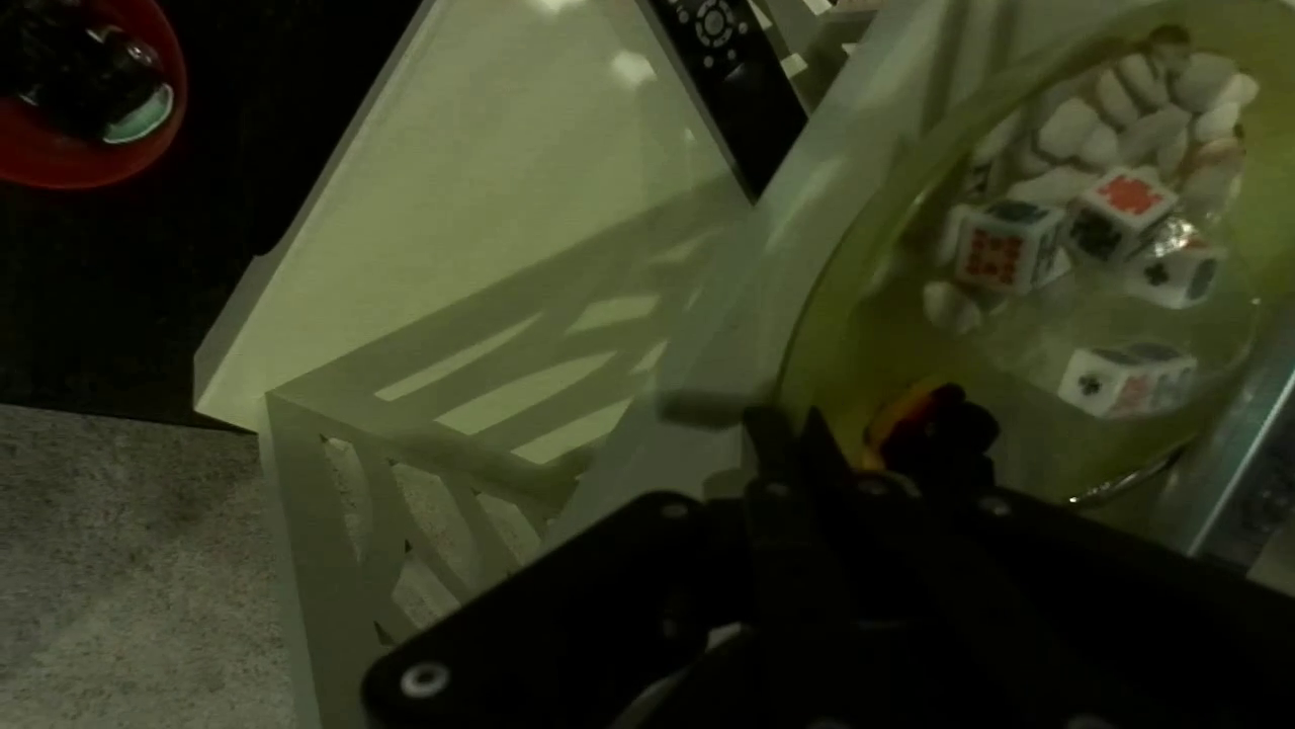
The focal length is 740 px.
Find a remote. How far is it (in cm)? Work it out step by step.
Location: (728, 81)
Edge pixels: (700, 99), (778, 60)
Apparent size = sqrt((778 - 700)^2 + (99 - 60)^2) = 87 px
True size: about 5.4 cm
Distance from the camera = focal length * true size / apparent size = 740 * 5.4 / 87 = 45.9 cm
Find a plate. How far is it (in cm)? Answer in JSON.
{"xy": [861, 334], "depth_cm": 16.6}
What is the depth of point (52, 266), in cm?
42.7
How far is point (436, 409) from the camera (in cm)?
48.2
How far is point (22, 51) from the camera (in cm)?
36.5
